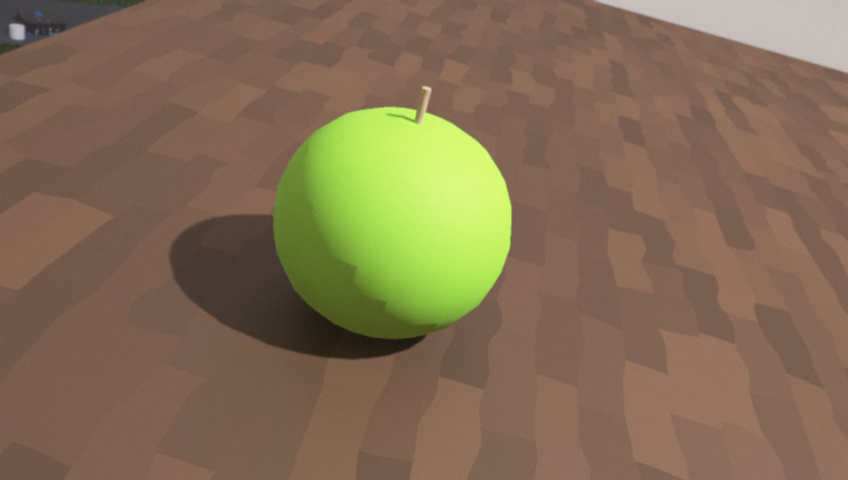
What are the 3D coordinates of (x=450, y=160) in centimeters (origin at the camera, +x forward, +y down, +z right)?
(20.0, -2.1, 0.7)

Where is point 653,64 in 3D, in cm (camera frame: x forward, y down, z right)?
(63.6, -14.8, 19.4)

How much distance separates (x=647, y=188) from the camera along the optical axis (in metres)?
0.39

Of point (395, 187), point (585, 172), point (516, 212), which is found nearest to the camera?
point (395, 187)

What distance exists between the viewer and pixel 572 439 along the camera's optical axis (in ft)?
0.69

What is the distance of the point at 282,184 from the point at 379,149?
3.3 cm

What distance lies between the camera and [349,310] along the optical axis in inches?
7.94

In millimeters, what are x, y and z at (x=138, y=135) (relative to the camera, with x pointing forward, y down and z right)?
(304, -42, -115)

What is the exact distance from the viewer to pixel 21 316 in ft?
0.66

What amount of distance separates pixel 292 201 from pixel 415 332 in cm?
5.0

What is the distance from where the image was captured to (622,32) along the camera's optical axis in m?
0.72

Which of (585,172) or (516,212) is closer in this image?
(516,212)

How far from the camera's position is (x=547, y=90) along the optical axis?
49.6 centimetres

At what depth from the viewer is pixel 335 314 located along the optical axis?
0.21 metres

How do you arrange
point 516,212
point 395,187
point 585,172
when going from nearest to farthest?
1. point 395,187
2. point 516,212
3. point 585,172

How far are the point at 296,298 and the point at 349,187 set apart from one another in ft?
0.19

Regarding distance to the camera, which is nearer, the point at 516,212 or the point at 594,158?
the point at 516,212

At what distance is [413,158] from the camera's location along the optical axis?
19.6 cm

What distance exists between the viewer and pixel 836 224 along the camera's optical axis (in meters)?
0.41

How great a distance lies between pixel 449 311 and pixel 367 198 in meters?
0.04

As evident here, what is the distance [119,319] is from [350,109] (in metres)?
0.20

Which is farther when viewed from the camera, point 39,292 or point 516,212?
point 516,212
